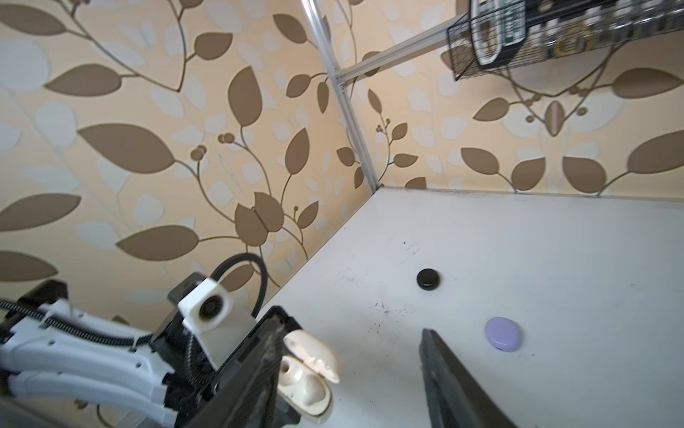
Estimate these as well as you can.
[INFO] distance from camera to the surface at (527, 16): 36 centimetres
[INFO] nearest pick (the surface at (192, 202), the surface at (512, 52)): the surface at (512, 52)
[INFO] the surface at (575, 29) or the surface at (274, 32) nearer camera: the surface at (575, 29)
